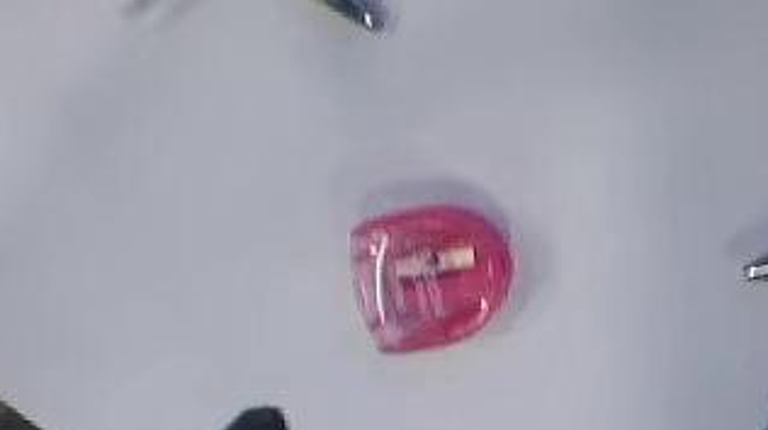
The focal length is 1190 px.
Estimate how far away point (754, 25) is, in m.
0.305
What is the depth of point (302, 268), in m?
0.328
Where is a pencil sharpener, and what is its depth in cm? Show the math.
Pixel: (433, 268)
Edge pixels: (356, 290), (511, 262)
Apparent span = √((511 - 356)² + (290 - 262)²) = 158 px
Actual span ≈ 4.1 cm
Depth = focal length · actual span / apparent span = 1190 · 4.1 / 158 = 30.9 cm
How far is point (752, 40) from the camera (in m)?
0.305
